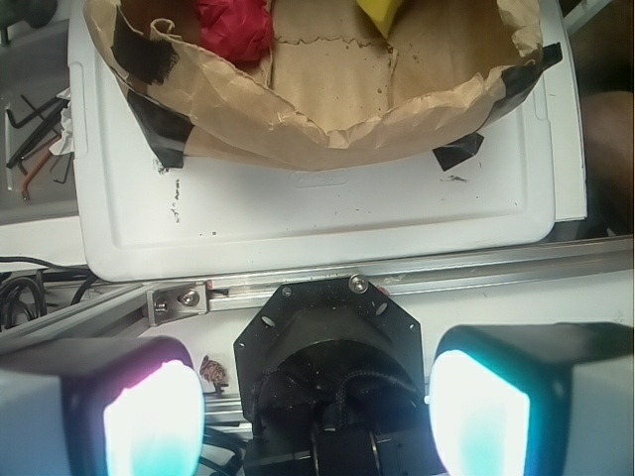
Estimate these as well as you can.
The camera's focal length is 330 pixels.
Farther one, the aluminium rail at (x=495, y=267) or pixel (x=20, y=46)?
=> Pixel (x=20, y=46) is the farther one.
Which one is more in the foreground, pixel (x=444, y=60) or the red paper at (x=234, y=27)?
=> The red paper at (x=234, y=27) is nearer.
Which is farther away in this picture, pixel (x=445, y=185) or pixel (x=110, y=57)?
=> Pixel (x=445, y=185).
